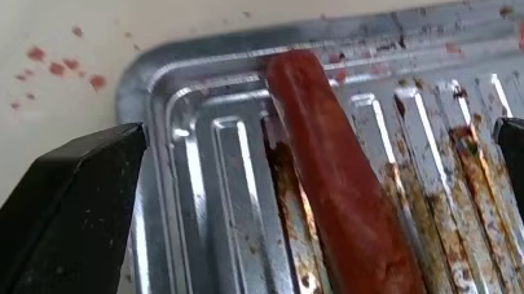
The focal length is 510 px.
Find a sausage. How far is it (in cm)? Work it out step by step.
Pixel: (370, 259)
Edge pixels: (322, 243), (397, 219)
Span in pixels = sqrt((397 - 322)**2 + (243 - 219)**2) = 79 px
Physical span ~ 1.7 cm
Distance from the camera = focal length * physical span / span in pixels = 510 * 1.7 / 79 = 11.0 cm
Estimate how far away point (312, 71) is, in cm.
12.7
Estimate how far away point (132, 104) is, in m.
0.129
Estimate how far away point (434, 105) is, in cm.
14.1
